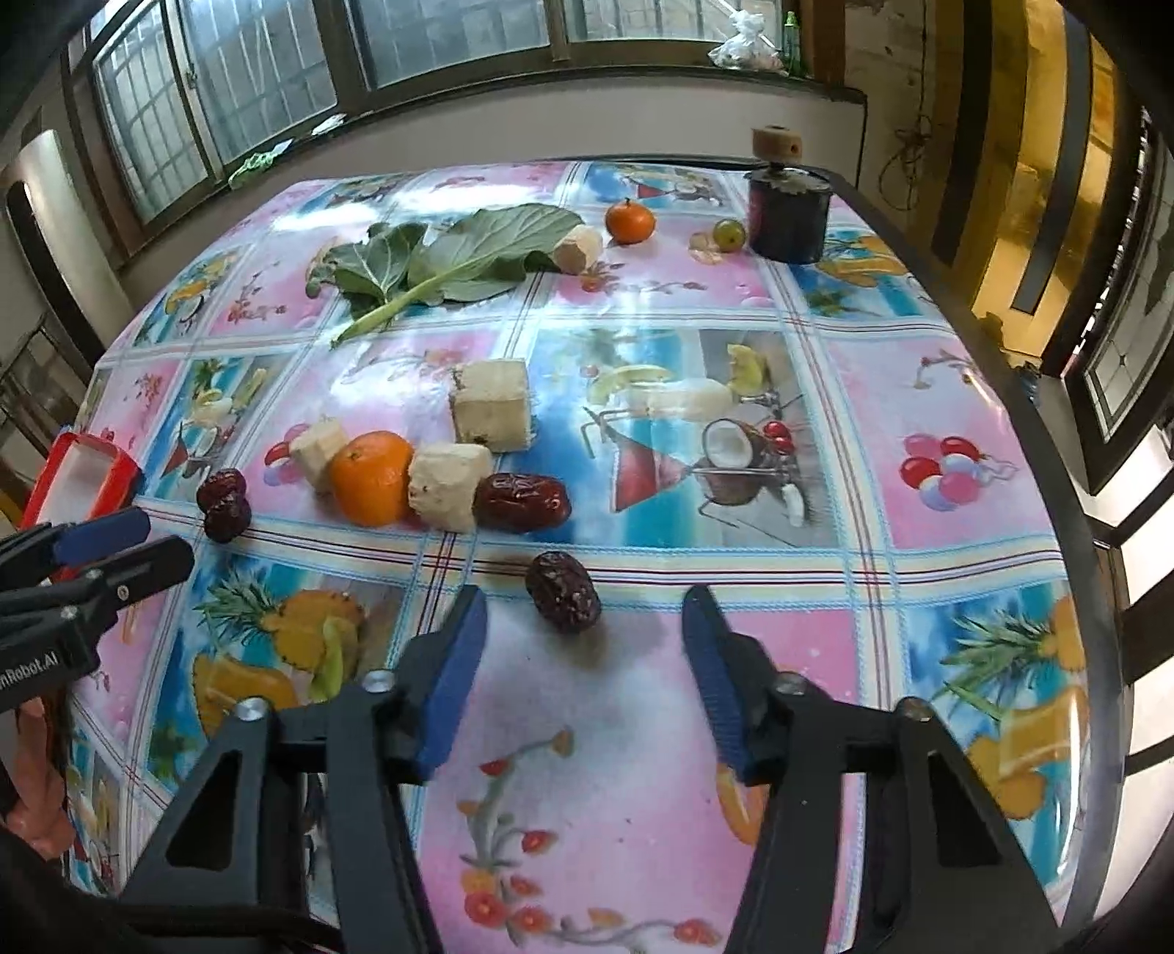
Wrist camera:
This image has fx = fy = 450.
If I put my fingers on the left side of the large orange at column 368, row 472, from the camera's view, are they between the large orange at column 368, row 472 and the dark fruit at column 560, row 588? No.
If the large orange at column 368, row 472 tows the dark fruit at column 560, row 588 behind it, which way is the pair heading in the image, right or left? Left.
